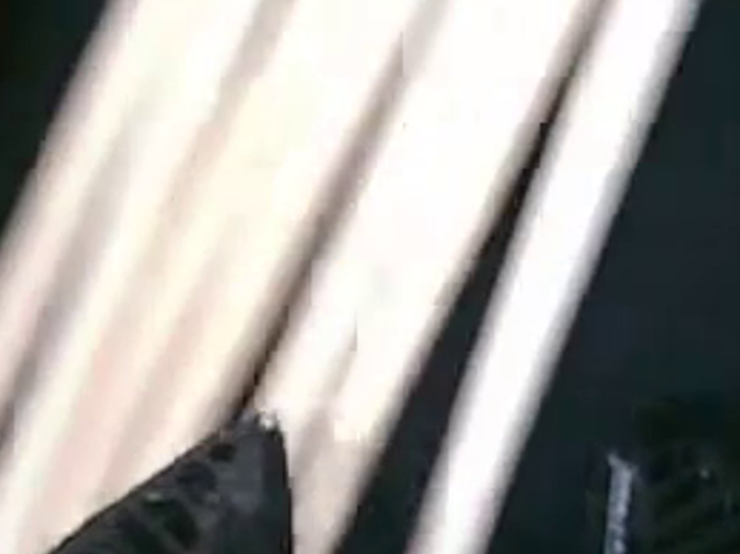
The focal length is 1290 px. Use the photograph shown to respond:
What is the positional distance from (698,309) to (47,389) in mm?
64

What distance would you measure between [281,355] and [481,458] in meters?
0.02

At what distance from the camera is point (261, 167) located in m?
0.12

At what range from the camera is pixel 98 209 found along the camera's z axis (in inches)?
4.86

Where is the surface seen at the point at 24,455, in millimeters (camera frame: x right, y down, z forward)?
(-34, 18, 129)

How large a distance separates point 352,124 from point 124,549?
0.04m

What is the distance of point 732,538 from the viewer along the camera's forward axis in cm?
10.9

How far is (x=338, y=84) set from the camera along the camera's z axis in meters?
0.12

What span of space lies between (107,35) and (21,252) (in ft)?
0.07

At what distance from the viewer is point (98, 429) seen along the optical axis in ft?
0.42

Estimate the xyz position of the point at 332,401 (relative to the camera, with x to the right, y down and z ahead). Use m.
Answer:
(-0.004, 0.012, 0.129)

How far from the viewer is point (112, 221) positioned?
12.4 cm

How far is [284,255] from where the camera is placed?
124 mm

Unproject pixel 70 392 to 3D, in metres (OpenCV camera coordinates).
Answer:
(-0.029, 0.011, 0.128)

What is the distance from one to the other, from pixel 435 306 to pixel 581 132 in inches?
0.86

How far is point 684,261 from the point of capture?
0.12 metres

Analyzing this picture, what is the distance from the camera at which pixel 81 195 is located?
12.3 centimetres
